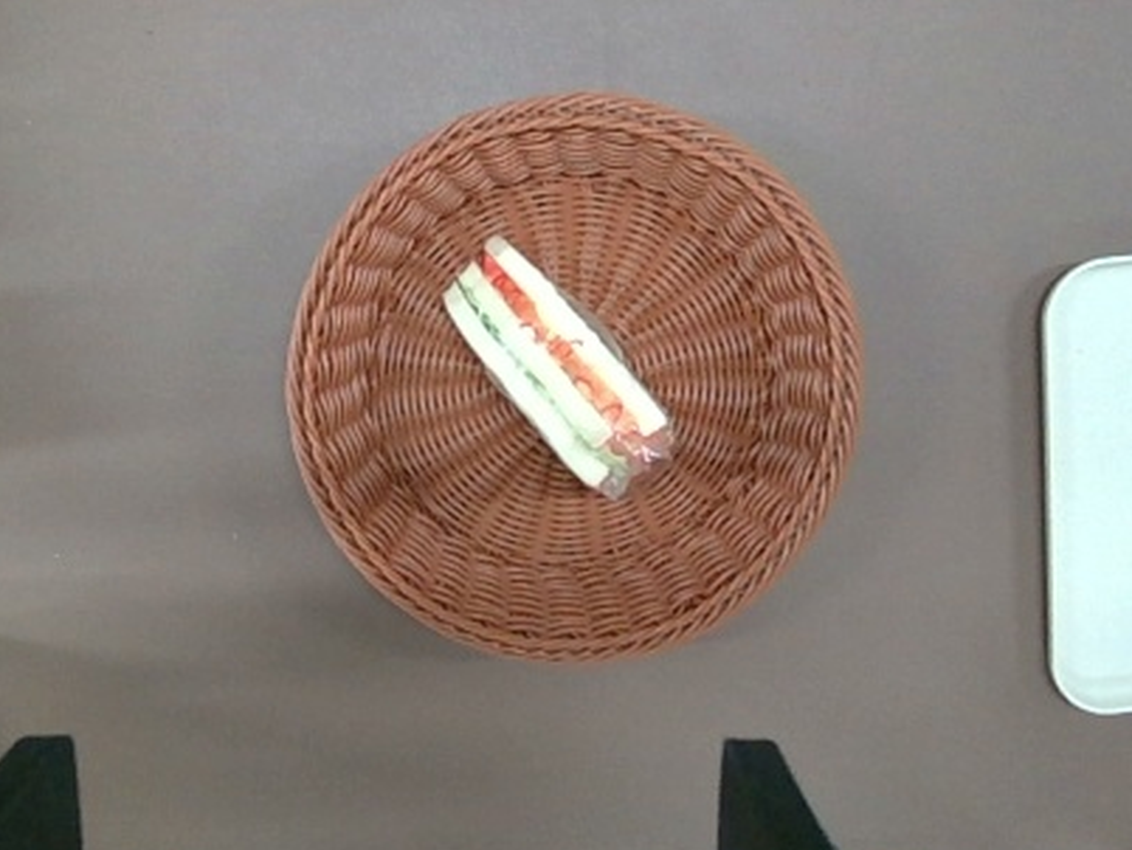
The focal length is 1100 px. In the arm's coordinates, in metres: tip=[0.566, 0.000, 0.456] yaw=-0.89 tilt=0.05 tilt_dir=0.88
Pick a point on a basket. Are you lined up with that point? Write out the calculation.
Basket: at (395, 530)
Going straight down, the gripper lands at: (470, 407)
Offset right in the picture ~ -0.041 m
Offset up in the picture ~ -0.065 m
Picture right, in the arm's axes = (cos(yaw), sin(yaw)) = (cos(-0.89), sin(-0.89)) = (0.629, -0.777)
Picture up, in the arm's axes = (-sin(yaw), cos(yaw)) = (0.777, 0.629)
Move = offset right * picture right + offset up * picture up = -0.041 * (0.629, -0.777) + (-0.065) * (0.777, 0.629) = (-0.076, -0.009) m
Target = tip + move = (0.566, 0.000) + (-0.076, -0.009) = (0.490, -0.009) m
Length of the move = sqrt((-0.076)**2 + (-0.009)**2) = 0.077 m
Lined up (within 0.02 m)? 0.077 >= 0.02, so no
